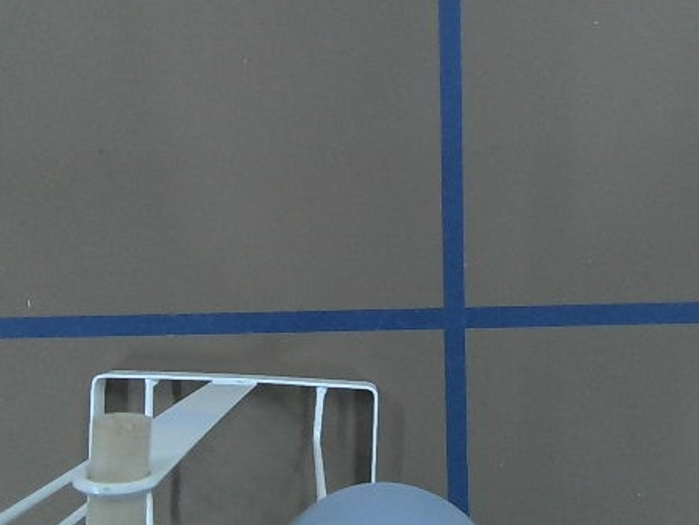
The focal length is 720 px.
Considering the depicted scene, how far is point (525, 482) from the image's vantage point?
33.4cm

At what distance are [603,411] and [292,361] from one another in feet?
0.484

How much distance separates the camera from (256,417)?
33.9 centimetres

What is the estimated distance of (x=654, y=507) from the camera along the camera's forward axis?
13.03 inches

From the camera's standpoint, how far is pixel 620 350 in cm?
33.4

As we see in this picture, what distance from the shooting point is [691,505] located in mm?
330

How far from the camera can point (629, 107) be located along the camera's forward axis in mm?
338

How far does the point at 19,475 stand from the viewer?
34.3 centimetres

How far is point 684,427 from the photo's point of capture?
0.332 m

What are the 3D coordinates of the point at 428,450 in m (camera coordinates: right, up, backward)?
(0.037, -0.089, -0.336)

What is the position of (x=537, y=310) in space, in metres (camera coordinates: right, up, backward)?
(0.088, -0.022, -0.336)

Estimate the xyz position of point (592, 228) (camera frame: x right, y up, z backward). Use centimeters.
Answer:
(11.3, 1.6, -33.7)

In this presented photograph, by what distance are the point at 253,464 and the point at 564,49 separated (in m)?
0.242

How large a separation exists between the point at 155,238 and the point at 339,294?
9.0cm

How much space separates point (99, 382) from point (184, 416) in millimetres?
91

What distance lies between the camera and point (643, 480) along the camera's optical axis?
1.088 feet

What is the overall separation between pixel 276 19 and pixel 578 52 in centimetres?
14.0

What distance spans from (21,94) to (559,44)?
0.252 m
